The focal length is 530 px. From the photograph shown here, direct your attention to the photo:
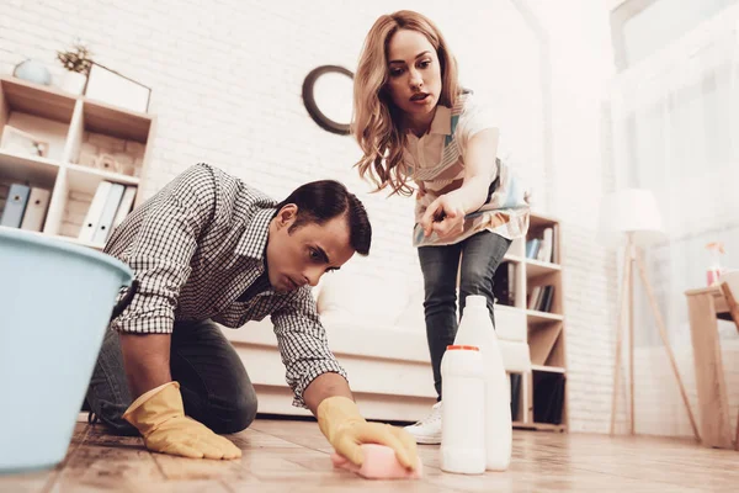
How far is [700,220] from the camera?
130 inches

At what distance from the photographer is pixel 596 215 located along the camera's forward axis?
4.12 metres

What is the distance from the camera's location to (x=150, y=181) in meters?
2.83

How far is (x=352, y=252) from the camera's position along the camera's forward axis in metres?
1.17

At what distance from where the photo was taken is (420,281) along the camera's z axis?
338cm

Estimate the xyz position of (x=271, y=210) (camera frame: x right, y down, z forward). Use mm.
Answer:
(-221, -82, 1206)

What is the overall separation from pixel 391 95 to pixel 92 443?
3.47 ft

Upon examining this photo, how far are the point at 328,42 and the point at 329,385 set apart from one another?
291 cm

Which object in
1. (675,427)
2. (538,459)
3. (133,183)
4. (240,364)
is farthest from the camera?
(675,427)

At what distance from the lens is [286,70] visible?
331 cm

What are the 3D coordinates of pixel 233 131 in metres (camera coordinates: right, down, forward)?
(-0.78, -0.66, 3.08)

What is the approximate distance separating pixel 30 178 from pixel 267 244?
187 centimetres

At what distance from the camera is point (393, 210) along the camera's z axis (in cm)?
344

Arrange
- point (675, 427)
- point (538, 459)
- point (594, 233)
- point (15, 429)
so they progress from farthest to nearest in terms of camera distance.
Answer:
point (594, 233) > point (675, 427) > point (538, 459) > point (15, 429)

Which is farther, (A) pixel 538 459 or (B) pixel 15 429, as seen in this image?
(A) pixel 538 459

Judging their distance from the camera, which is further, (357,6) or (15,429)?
(357,6)

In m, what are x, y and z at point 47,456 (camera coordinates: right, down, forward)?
(-0.39, 0.25, 0.65)

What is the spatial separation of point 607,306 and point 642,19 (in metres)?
2.22

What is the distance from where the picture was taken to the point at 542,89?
4312 mm

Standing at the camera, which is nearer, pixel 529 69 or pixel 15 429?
pixel 15 429

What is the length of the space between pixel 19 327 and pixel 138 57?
8.92ft

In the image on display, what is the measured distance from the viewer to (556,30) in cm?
444

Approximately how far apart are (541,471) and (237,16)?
3.10 meters
